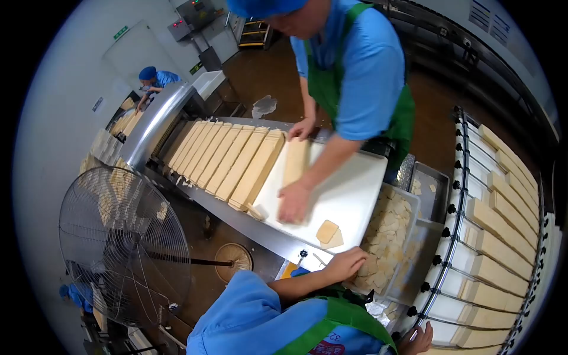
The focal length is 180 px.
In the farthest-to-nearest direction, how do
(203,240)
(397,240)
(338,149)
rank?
(203,240) > (397,240) > (338,149)

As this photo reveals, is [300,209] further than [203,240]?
No

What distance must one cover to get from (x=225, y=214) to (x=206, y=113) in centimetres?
100.9

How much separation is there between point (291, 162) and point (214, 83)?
1693mm

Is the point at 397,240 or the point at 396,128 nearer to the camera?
the point at 396,128

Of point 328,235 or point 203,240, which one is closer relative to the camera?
point 328,235

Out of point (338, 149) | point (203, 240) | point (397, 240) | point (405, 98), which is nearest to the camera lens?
point (338, 149)

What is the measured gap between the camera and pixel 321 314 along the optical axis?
0.228 metres

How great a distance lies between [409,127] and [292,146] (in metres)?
0.476

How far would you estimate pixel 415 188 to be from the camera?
1.356 metres

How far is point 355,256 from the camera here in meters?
0.420

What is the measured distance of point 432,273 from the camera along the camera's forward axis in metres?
0.429

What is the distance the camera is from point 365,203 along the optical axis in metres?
0.597

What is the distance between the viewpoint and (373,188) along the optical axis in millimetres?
609

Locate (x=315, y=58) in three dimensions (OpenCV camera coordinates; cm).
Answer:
(7.7, -37.9, 44.2)

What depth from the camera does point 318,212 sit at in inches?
24.94

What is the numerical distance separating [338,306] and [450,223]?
1.791 ft

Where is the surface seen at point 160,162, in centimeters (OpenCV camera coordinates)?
(-99.8, -17.7, 113.1)

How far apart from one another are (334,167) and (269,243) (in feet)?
1.192

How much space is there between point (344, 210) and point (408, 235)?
2.076 feet

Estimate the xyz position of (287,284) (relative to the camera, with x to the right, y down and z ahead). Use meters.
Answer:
(-0.006, 0.241, 0.393)

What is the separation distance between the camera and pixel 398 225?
0.923 meters

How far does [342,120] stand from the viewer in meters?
0.417
